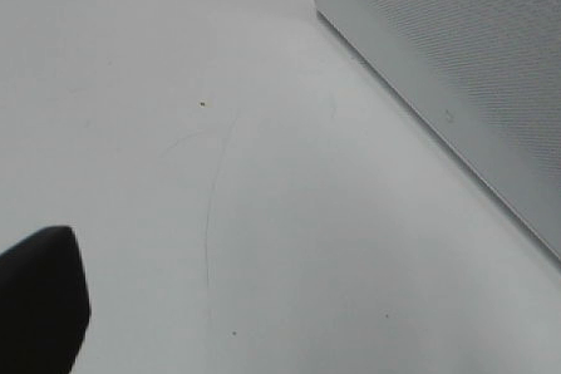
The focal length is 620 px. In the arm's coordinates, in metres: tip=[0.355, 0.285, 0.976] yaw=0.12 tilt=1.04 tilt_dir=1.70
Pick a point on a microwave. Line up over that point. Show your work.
Microwave: at (540, 35)
Spot straight below the gripper: below the image
Gap right in the image ~ 0.106 m
Gap up in the image ~ 0.183 m
Image right, in the arm's axes = (cos(yaw), sin(yaw)) = (cos(0.12), sin(0.12)) = (0.993, 0.120)
Image up, in the arm's axes = (-sin(yaw), cos(yaw)) = (-0.120, 0.993)
Move = gap right * image right + gap up * image up = 0.106 * (0.993, 0.120) + 0.183 * (-0.120, 0.993) = (0.083, 0.194) m
Goal = tip + move = (0.355, 0.285) + (0.083, 0.194) = (0.438, 0.479) m
Distance to move = sqrt(0.083**2 + 0.194**2) = 0.211 m
Lined up before the move (within 0.02 m)? 0.211 >= 0.02, so no
